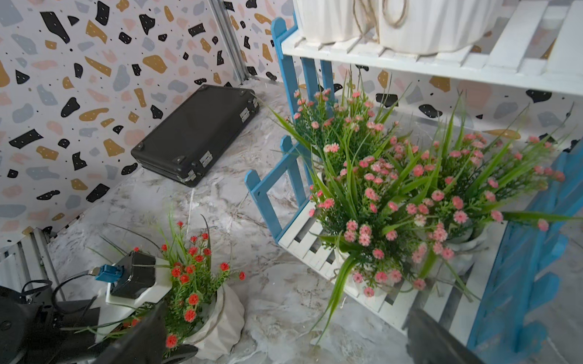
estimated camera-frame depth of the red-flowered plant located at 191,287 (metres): 0.27
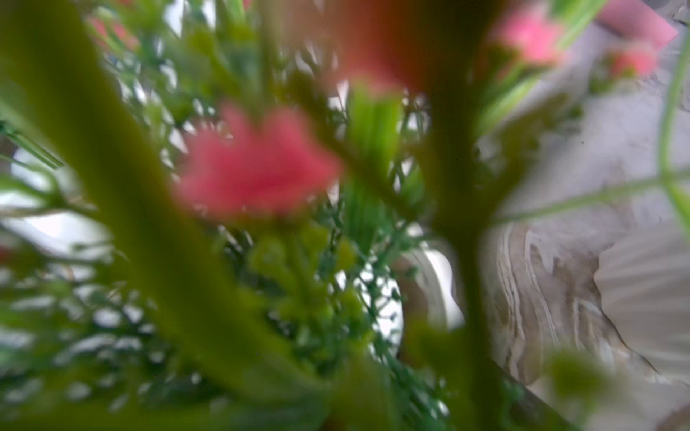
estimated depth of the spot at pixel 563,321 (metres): 0.15
